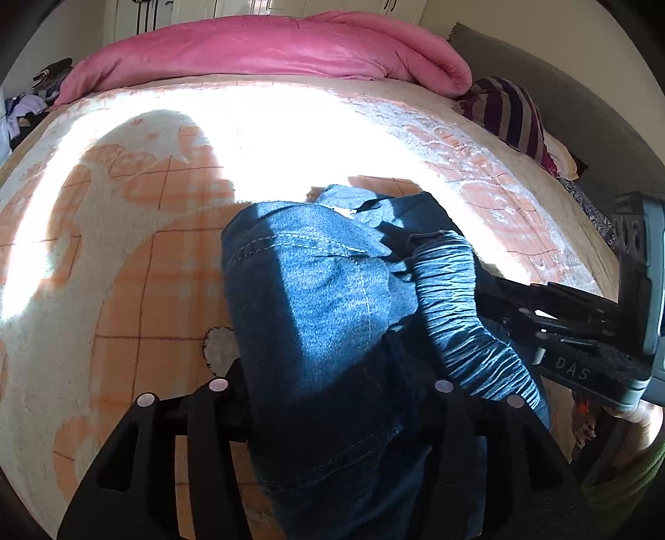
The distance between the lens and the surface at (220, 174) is 7.9 in.
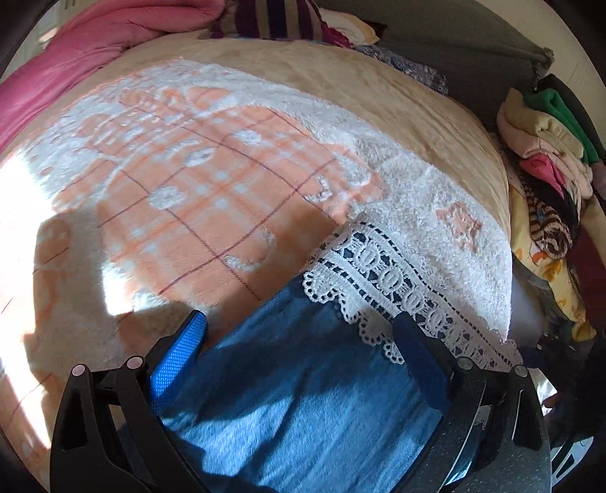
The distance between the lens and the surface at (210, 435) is 2.8 in.
